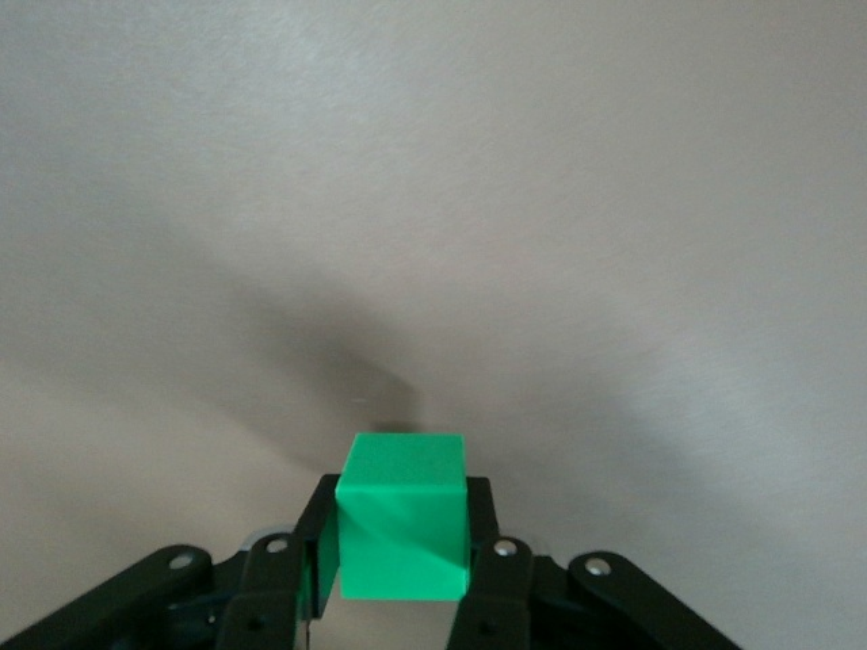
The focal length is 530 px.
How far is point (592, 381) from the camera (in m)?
0.183
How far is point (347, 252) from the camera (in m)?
0.176
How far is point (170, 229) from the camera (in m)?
0.177
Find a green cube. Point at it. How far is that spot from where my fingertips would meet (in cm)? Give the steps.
Where the fingertips would meet: at (404, 529), depth ~ 16.4 cm
Green cube: at (401, 488), depth ~ 13.0 cm
Forward = object depth - fingertip depth = 13.0 - 16.4 = -3.4 cm
Right of the fingertips ~ 0.1 cm
Down from the fingertips ~ -2.3 cm
Straight-line distance = sqrt(forward**2 + right**2 + down**2) = sqrt((-3.4)**2 + 0.1**2 + (-2.3)**2) = 4.1 cm
